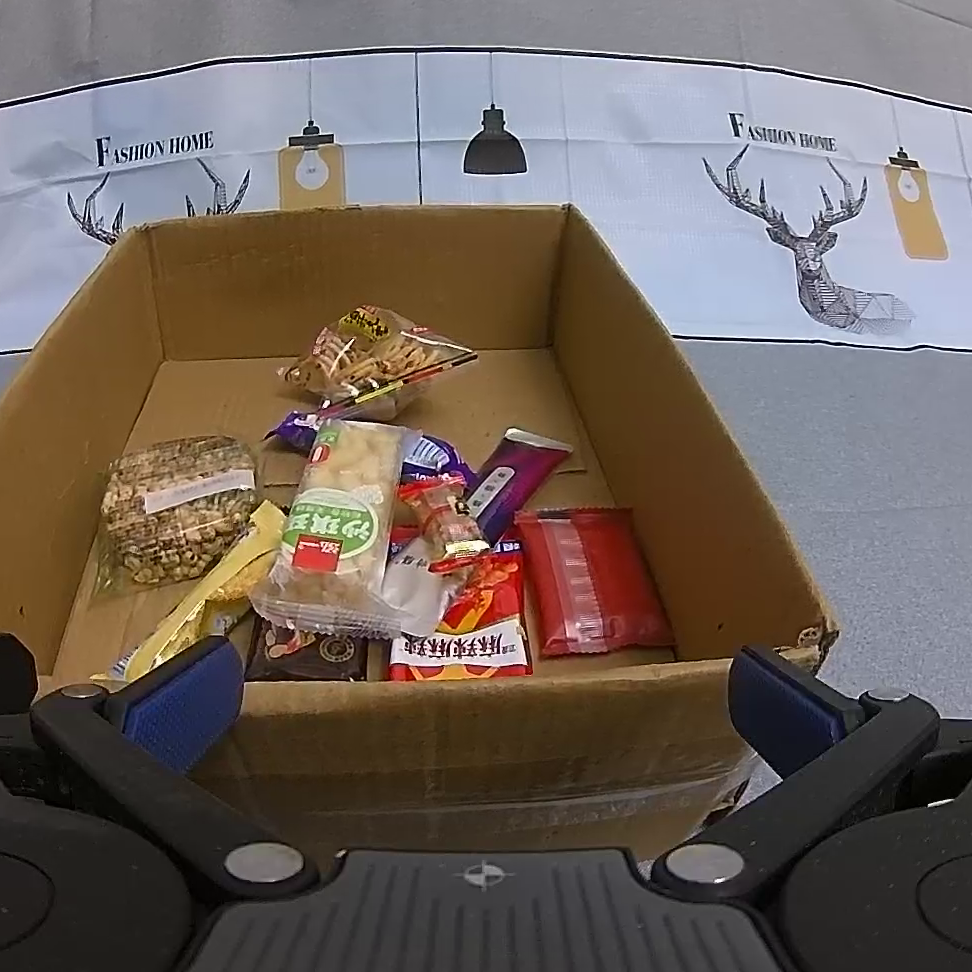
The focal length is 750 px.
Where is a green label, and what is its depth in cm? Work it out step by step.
Location: (329, 515)
Edge pixels: (287, 518), (379, 527)
Size in the image = sqrt((379 - 287)^2 + (527 - 518)^2) = 92 px
Actual size: about 3.7 cm
Distance from the camera = focal length * actual size / size in the image = 750 * 3.7 / 92 = 30.2 cm
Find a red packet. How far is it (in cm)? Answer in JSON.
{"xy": [479, 641], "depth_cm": 29.1}
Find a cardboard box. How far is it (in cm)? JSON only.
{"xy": [623, 750], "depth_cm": 19.0}
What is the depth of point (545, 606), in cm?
30.6
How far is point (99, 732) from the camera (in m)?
0.08
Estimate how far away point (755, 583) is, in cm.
22.7
